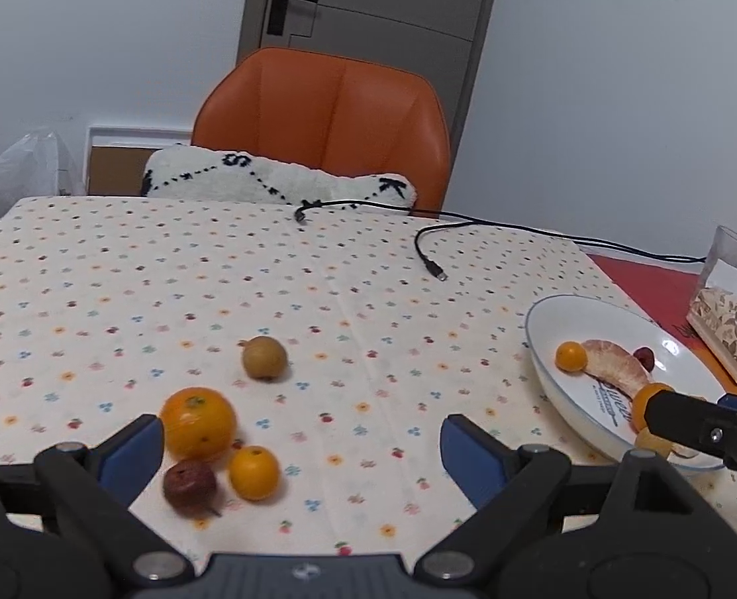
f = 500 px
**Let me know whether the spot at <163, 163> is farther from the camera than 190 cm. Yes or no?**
no

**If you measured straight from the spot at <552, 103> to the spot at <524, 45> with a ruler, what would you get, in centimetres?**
27.4 cm

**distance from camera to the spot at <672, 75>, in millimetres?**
928 mm

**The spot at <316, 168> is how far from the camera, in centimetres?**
93.4 cm

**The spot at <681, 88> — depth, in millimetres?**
911 mm

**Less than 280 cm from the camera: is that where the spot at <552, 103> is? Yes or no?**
yes

